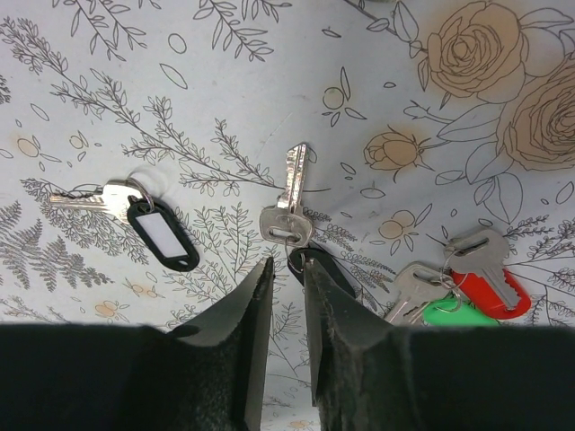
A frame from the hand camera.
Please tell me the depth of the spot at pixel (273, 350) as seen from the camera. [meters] 0.234 meters from the camera.
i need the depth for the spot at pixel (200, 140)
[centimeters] 13.8 centimeters or so.
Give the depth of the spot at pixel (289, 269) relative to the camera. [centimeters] The camera is 17.8 centimeters from the spot at pixel (289, 269).
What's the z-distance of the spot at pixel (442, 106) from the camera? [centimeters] That's 11.7 centimeters.
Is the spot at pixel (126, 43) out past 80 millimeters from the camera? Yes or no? yes
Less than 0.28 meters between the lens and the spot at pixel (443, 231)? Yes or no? yes
